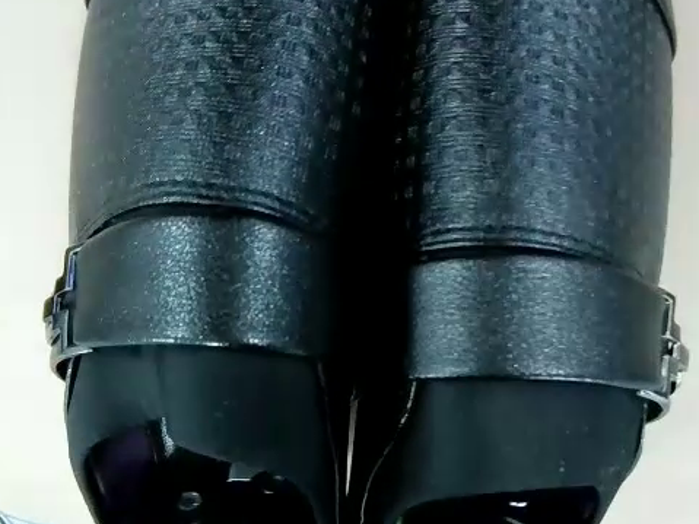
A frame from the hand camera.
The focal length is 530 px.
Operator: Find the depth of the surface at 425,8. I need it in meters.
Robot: That's 0.106 meters.
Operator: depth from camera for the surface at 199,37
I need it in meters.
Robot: About 0.094 meters.
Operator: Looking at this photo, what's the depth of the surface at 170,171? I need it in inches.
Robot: Roughly 3.6 inches.
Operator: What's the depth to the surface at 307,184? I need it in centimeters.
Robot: 9.8 centimeters.
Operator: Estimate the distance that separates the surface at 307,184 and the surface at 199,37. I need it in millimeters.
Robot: Roughly 36 millimeters.
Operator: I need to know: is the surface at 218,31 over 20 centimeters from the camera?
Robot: Nope
